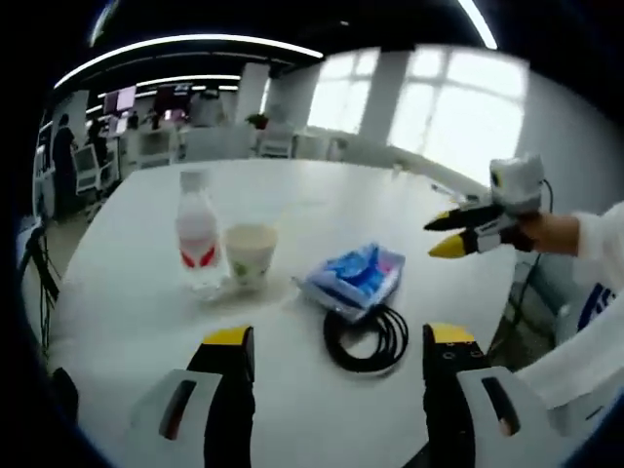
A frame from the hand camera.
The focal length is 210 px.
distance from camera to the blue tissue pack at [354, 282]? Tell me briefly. Its depth is about 10.8in.
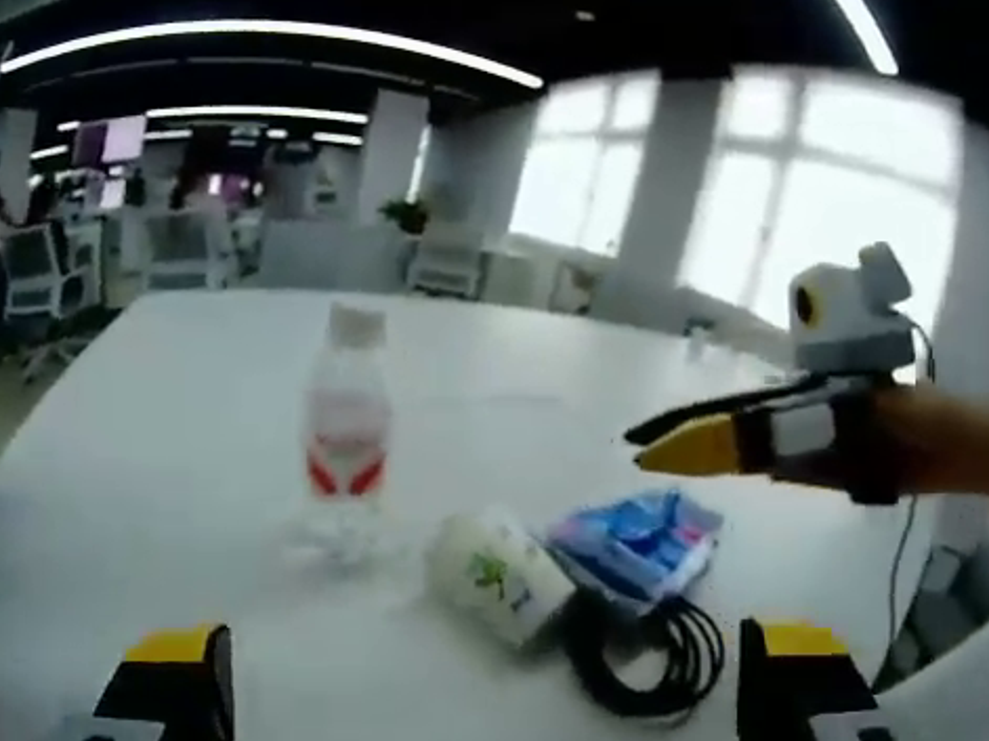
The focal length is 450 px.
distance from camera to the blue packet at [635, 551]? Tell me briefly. Its depth is about 11.7in.
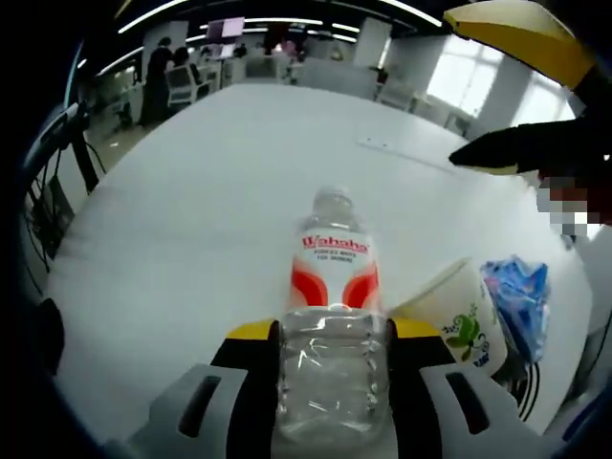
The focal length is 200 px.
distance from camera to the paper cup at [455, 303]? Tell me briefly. Its depth is about 3.7in.
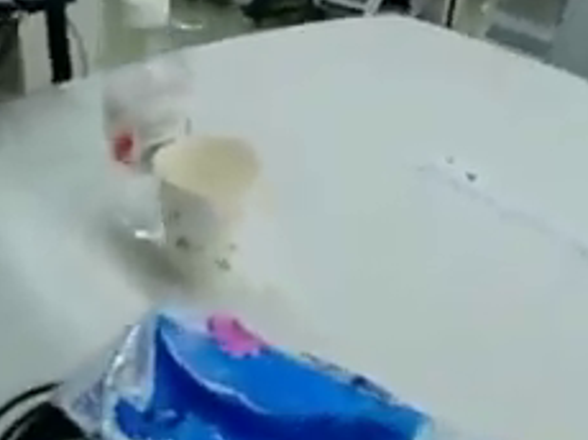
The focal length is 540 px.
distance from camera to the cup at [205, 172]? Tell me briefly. Its depth is about 12.7in.
